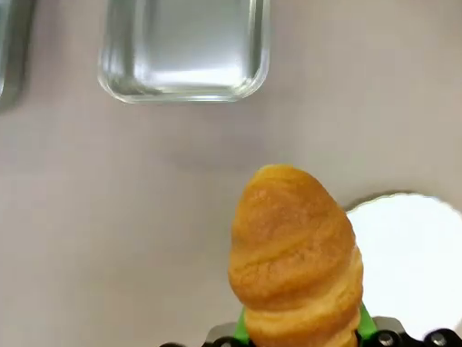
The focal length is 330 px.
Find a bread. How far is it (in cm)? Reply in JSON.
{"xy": [295, 268], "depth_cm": 9.7}
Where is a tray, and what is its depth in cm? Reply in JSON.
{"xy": [179, 45], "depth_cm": 25.6}
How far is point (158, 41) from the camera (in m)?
0.252
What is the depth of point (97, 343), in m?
0.328
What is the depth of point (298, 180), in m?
0.101
